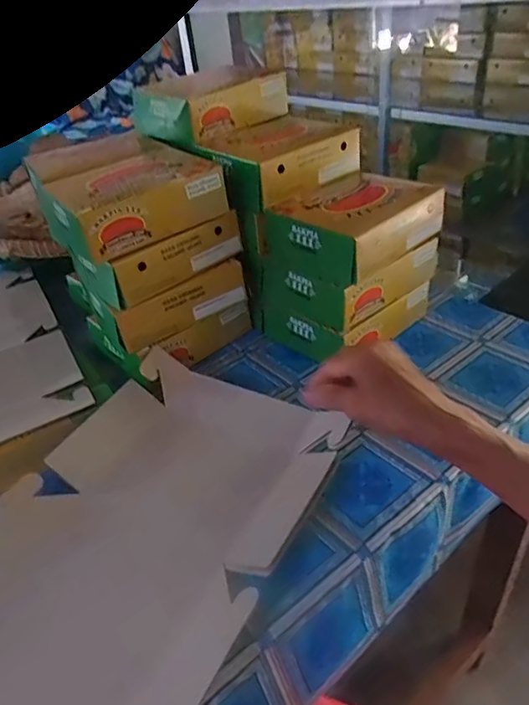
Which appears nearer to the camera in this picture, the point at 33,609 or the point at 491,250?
the point at 33,609

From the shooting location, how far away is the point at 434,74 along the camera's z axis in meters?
1.263

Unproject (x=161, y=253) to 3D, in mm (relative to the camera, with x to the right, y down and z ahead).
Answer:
(-106, -102, 532)

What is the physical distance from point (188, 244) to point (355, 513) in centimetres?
31.6

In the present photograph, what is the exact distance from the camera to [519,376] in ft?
1.787

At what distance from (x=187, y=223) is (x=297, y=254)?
12.0 cm

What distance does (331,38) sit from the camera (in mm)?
1464

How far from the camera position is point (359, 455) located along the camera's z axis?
1.564 ft

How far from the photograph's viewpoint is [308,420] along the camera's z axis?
0.546 m

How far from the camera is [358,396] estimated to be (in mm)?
413

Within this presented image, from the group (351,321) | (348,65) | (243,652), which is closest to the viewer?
(243,652)

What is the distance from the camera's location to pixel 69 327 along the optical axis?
65.8cm

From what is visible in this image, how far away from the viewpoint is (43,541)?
1.513 ft

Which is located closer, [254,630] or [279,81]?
[254,630]

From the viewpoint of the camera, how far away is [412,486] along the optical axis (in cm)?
44.3

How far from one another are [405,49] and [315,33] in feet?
1.085

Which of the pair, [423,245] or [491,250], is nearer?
[423,245]

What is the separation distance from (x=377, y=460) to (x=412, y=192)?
11.49 inches

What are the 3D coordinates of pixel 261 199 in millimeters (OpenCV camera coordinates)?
(-3, -164, 555)

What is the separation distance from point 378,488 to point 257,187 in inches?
12.87

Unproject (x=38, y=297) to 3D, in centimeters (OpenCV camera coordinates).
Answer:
(-31.5, -7.7, 72.4)

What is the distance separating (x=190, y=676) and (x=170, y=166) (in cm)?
45.8

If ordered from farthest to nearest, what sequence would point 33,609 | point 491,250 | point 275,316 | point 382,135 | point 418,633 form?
point 491,250
point 382,135
point 418,633
point 275,316
point 33,609
